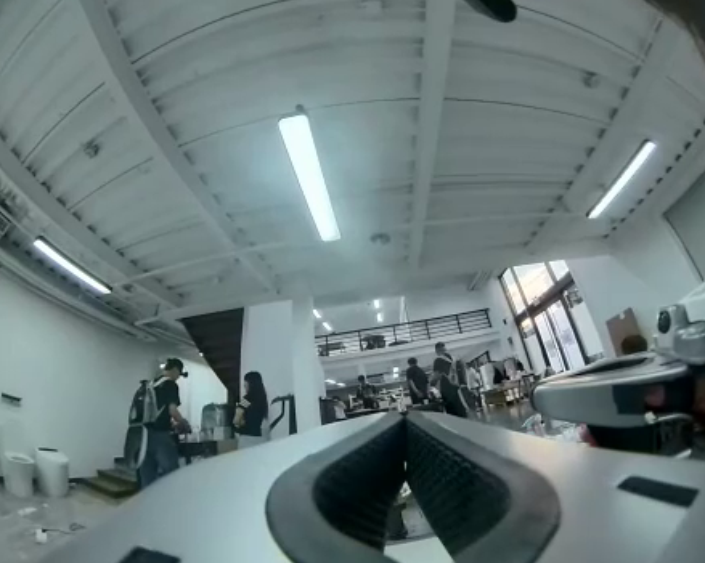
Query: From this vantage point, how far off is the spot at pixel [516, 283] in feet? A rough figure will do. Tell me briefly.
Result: The spot at pixel [516, 283] is at a depth of 17 ft.
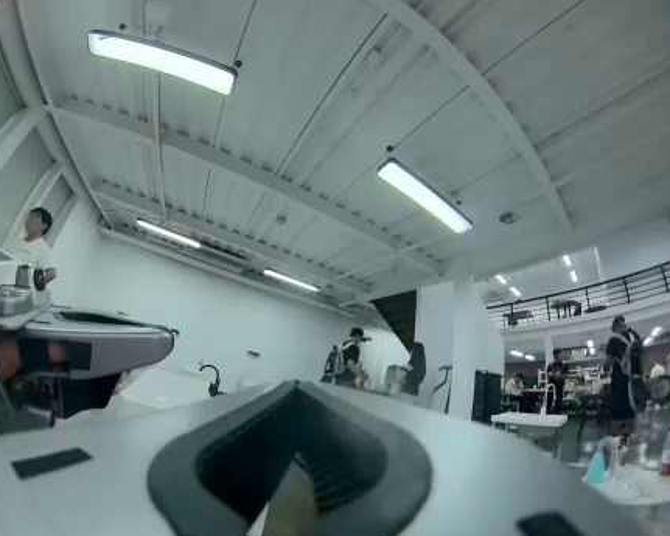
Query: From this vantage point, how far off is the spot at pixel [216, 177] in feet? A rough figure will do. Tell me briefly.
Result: The spot at pixel [216, 177] is at a depth of 8 ft.
